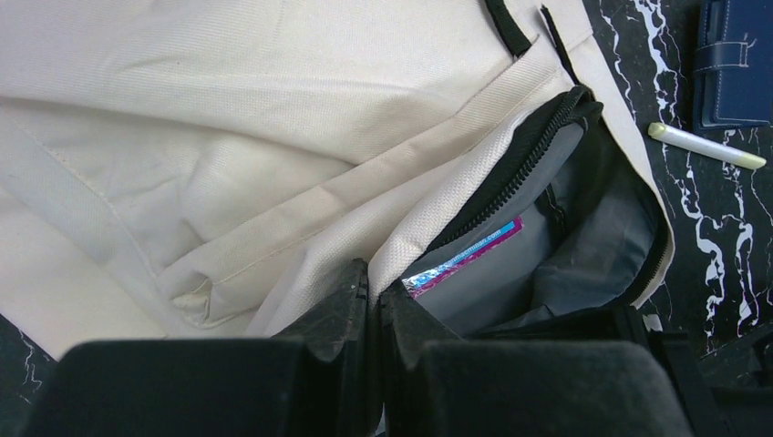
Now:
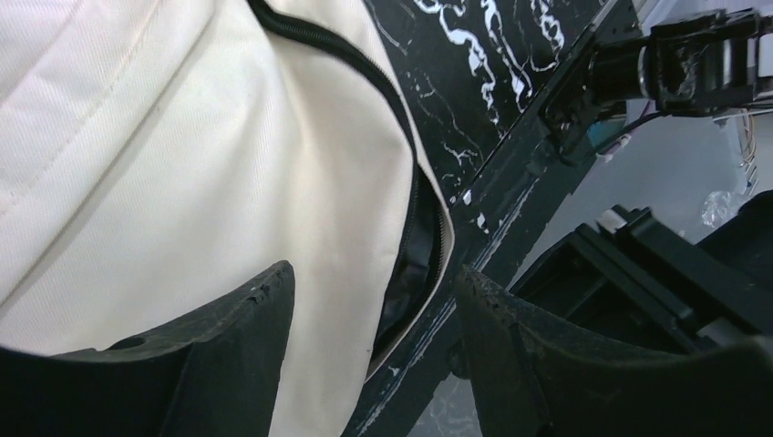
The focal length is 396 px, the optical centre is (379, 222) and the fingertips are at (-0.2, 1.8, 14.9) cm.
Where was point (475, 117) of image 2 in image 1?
[691, 323]
